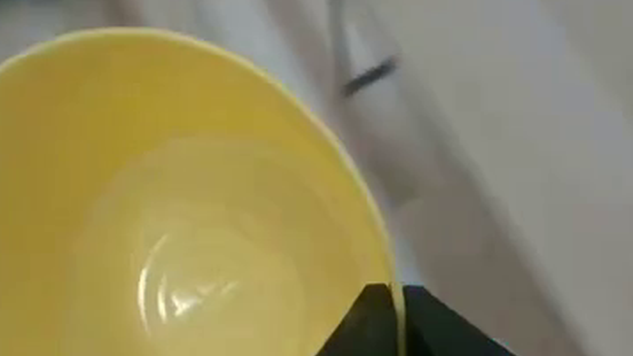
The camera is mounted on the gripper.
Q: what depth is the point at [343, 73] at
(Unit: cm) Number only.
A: 49.4
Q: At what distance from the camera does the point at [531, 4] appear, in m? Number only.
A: 0.326
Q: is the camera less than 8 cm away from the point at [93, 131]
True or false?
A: False.
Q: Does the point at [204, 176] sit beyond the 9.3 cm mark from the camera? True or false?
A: True.
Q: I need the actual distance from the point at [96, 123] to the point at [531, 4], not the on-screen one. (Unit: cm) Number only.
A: 26.8
